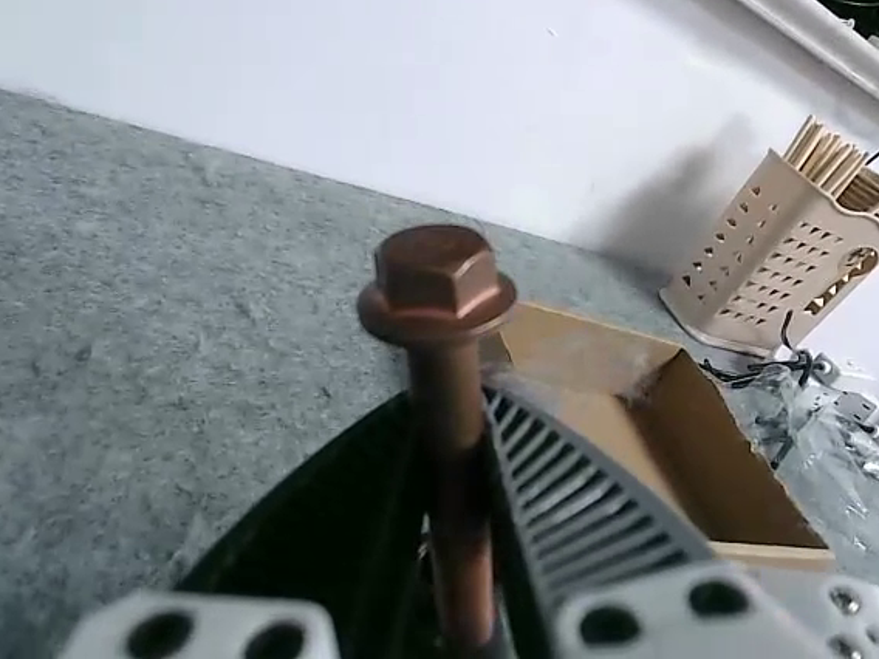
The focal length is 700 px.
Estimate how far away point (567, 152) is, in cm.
55.2
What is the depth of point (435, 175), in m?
0.517
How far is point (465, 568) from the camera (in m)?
0.110
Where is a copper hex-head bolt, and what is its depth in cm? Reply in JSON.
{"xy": [438, 294], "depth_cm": 9.3}
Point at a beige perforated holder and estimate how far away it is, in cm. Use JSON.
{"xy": [786, 249], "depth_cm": 53.9}
